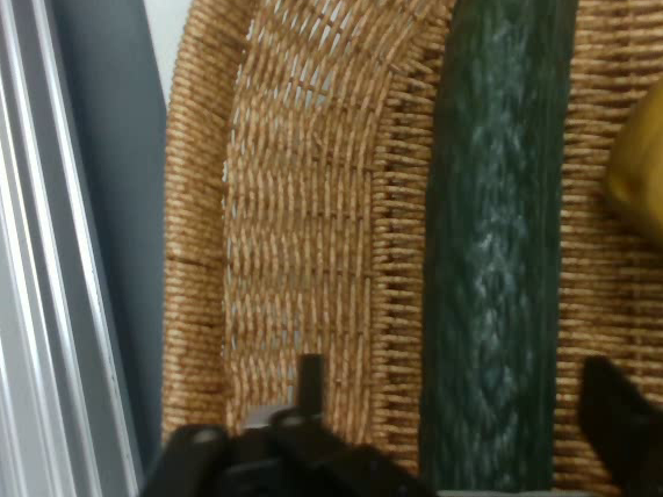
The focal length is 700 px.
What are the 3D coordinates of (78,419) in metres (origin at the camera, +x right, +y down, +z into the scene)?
(-0.163, 0.111, 0.457)

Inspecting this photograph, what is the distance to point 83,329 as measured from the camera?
478mm

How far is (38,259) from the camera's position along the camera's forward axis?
0.470 m

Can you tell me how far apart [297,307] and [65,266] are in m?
0.288

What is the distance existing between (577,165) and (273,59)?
10.8 cm

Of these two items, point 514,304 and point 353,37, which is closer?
point 514,304

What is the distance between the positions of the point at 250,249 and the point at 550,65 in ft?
0.366

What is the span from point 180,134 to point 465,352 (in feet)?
0.368

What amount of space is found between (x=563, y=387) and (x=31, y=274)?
0.360m

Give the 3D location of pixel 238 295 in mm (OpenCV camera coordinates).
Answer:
(-31, 16, 238)

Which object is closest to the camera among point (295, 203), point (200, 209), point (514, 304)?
point (514, 304)

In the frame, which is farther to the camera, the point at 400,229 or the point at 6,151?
the point at 6,151

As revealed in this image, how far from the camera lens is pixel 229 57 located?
23.1cm

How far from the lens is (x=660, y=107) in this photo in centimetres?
18.6

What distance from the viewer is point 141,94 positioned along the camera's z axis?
0.609 m

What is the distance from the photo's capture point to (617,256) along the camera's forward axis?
22.6 centimetres

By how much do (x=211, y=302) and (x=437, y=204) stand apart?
0.080 meters

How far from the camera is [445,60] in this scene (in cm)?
21.8

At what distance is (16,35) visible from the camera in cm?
50.7

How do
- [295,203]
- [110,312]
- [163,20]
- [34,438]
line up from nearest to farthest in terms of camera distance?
[295,203] < [163,20] < [34,438] < [110,312]

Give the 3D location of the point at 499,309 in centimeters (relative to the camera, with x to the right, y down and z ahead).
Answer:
(4.4, 1.6, 18.2)

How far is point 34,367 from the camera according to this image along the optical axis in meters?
0.454

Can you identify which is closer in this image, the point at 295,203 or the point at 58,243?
the point at 295,203
